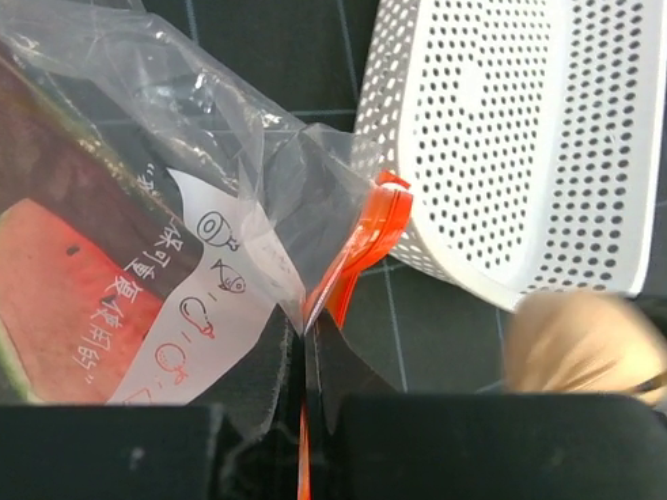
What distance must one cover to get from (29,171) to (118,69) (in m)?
0.058

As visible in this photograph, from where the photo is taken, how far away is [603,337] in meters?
0.154

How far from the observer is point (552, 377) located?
0.510 feet

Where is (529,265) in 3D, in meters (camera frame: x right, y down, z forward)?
(0.157, 0.013, 0.433)

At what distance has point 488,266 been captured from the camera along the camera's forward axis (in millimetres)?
414

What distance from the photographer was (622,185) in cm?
40.9

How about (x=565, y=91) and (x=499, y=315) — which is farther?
(x=565, y=91)

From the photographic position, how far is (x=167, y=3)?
0.954 ft

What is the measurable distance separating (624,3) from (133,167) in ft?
1.426

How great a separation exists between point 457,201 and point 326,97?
0.417 ft

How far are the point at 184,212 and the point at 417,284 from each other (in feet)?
0.703

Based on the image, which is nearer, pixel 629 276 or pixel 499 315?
pixel 629 276

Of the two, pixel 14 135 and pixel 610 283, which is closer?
pixel 14 135

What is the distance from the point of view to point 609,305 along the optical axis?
16.1cm

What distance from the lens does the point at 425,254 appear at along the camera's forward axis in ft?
0.928

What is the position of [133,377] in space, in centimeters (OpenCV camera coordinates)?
(-7.4, 4.7, 19.3)

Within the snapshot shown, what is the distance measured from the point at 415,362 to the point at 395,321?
0.109 feet

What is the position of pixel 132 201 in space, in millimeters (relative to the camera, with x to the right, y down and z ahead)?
(-81, -19, 212)

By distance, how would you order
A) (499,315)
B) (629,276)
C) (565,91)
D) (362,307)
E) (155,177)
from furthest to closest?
(565,91)
(499,315)
(629,276)
(362,307)
(155,177)

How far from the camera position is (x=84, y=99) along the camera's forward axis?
0.226 meters

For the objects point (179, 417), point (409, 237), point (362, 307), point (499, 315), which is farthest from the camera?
point (499, 315)

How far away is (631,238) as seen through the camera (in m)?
0.392

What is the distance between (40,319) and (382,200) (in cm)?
15.6
